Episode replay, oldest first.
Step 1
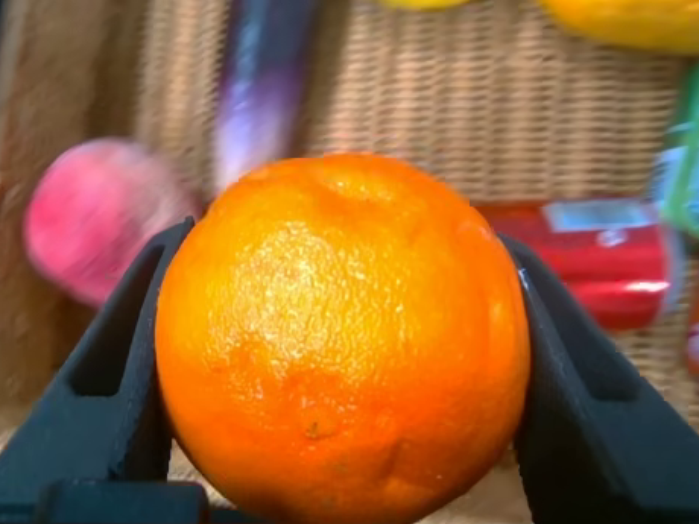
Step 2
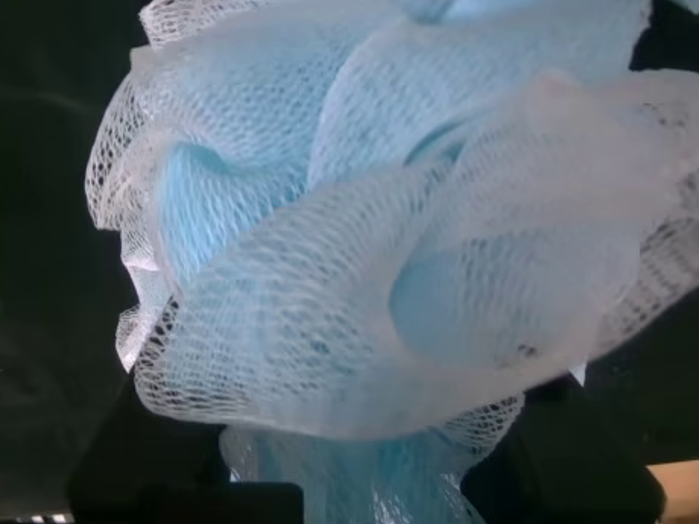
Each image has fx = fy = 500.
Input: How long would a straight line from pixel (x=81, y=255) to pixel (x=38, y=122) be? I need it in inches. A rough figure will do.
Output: ~2 inches
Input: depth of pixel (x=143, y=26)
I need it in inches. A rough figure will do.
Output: ~4 inches
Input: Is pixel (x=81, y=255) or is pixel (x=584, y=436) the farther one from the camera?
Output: Pixel (x=81, y=255)
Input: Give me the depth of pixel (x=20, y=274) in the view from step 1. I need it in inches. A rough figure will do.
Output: ~8 inches
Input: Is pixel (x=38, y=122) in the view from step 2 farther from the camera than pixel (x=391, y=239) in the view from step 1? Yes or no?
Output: Yes
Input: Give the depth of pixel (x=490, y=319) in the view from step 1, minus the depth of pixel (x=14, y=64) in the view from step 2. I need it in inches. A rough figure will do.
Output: -1 inch
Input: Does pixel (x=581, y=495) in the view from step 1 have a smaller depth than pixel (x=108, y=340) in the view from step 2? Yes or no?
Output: Yes
